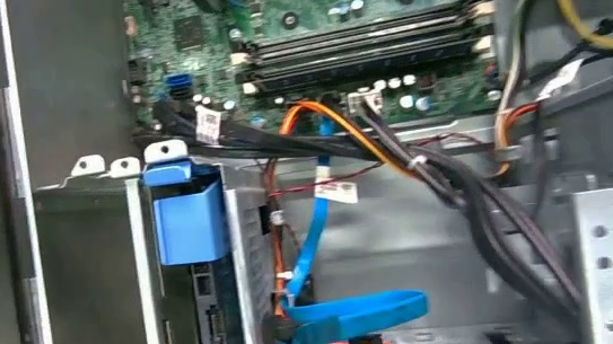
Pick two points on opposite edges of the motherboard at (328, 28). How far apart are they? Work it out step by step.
True span ≈ 24.3 cm
Opposite edges: (125, 28), (492, 28)
Span in pixels = 492 - 125 = 367 px
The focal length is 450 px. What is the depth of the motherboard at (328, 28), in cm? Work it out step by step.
Distance from the camera = focal length × true span / span in pixels = 450 × 24.3 / 367 = 29.8 cm
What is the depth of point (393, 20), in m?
0.283
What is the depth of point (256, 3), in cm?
30.6
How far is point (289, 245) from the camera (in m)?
0.276
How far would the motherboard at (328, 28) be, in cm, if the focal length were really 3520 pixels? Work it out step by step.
Distance from the camera = focal length × true span / span in pixels = 3520 × 24.3 / 367 = 233.1 cm
